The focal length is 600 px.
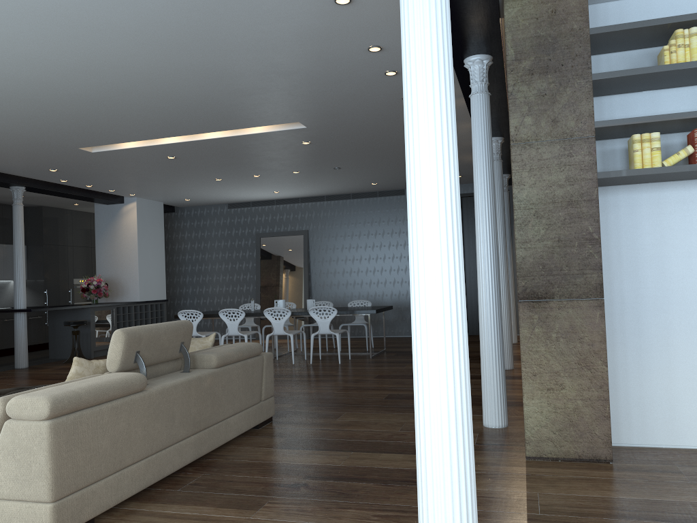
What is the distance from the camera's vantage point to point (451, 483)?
1816 millimetres

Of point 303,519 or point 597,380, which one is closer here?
point 303,519

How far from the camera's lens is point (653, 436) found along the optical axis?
397 cm

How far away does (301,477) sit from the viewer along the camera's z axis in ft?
11.9

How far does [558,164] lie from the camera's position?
12.4 ft

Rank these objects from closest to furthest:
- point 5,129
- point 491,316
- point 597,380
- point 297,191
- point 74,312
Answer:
point 597,380
point 491,316
point 5,129
point 74,312
point 297,191

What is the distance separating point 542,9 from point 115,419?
3.52 m

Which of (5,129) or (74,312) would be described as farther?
(74,312)

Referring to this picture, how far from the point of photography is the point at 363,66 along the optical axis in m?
5.15

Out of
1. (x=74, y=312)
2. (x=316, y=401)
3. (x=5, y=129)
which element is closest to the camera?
(x=316, y=401)

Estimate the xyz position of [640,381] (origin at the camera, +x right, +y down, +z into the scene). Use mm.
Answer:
(1938, 796, 4001)

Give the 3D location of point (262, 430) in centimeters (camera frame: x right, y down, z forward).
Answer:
(-69, 136, 487)

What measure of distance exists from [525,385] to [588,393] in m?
0.37

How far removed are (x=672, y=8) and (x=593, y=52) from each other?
560 millimetres

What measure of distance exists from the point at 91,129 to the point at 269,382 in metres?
3.76

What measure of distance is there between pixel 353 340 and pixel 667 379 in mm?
8140

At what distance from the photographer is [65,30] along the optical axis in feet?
13.8

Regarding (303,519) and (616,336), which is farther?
(616,336)

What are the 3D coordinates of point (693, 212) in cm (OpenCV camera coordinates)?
(225, -32, 393)

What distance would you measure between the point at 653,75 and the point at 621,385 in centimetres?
200

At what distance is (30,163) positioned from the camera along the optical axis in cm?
843

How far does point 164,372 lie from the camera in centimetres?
410

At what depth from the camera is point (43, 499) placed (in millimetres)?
2754
